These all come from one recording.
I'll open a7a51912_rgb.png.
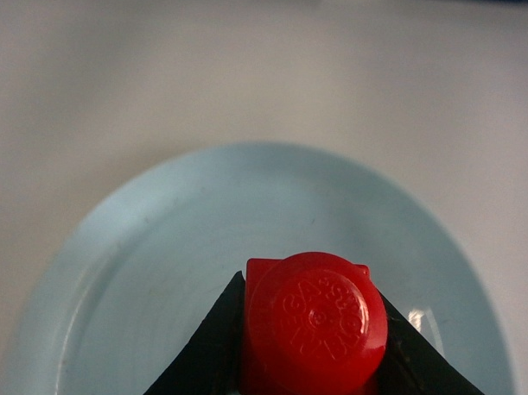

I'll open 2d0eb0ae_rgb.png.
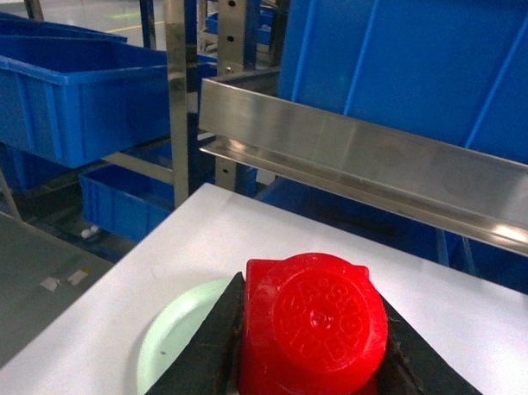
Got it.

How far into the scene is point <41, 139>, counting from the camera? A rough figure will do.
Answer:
It's roughly 0.63 m from the lens.
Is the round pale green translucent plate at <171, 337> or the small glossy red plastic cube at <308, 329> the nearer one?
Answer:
The nearer one is the small glossy red plastic cube.
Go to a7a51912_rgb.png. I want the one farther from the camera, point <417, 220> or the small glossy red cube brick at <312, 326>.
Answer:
I'd go with point <417, 220>.
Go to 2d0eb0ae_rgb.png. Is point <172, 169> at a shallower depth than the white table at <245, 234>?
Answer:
No.
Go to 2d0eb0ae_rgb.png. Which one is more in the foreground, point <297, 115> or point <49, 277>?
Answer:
Point <297, 115>.
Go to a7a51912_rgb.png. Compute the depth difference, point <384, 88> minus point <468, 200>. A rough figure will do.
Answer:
It's 0.05 m farther away.
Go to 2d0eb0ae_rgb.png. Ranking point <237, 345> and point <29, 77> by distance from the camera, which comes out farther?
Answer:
point <29, 77>
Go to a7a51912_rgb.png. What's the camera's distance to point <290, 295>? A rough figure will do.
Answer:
It's 0.07 m away.
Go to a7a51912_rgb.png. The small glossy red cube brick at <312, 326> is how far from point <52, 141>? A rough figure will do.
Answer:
~0.22 m
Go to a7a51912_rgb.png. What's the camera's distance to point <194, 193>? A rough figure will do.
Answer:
About 0.19 m from the camera.
